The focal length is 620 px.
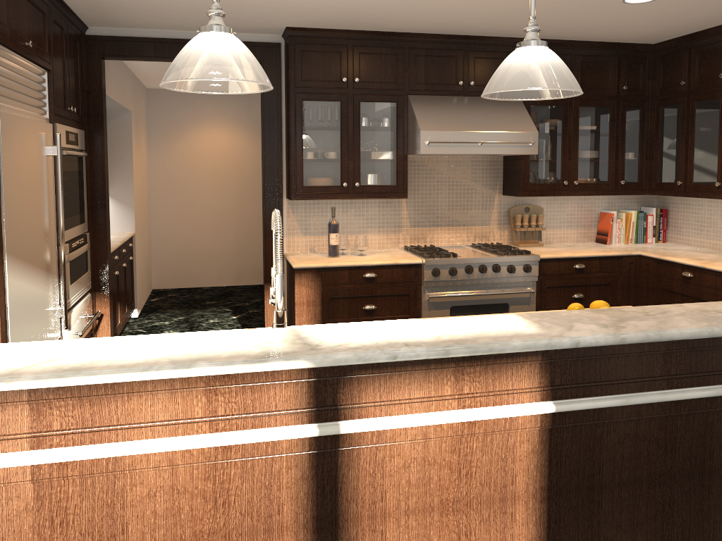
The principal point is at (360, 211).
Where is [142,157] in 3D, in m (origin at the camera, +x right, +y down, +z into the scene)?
(-2.57, -0.64, 7.32)

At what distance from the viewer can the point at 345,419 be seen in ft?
5.41

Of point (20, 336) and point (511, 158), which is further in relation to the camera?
point (511, 158)

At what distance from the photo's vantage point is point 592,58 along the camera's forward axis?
5.06 m

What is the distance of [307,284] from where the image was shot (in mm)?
4349

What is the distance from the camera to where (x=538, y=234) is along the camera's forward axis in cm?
531

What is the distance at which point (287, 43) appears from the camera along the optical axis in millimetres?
4596

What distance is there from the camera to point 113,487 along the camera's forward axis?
154cm

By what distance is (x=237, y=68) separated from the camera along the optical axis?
1669mm

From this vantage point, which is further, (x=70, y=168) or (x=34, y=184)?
(x=70, y=168)

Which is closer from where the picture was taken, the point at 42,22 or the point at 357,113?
the point at 42,22

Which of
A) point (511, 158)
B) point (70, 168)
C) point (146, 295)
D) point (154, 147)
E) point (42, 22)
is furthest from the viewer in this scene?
point (154, 147)

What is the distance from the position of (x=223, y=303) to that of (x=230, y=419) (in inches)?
229

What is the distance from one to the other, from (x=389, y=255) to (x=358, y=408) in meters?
3.10

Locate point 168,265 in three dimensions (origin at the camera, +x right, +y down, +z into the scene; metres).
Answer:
(-2.51, 0.71, 8.13)

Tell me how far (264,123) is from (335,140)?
0.60 m

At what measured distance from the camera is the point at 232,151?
26.9 ft

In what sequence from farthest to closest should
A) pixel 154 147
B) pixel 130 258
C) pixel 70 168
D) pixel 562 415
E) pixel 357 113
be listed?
pixel 154 147 → pixel 130 258 → pixel 357 113 → pixel 70 168 → pixel 562 415

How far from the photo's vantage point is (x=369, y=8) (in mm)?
3965

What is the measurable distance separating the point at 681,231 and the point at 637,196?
476mm

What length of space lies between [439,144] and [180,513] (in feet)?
11.0

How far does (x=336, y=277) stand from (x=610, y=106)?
2.70 metres

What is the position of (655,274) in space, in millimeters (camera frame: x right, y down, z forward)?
(2255, 480, 4769)
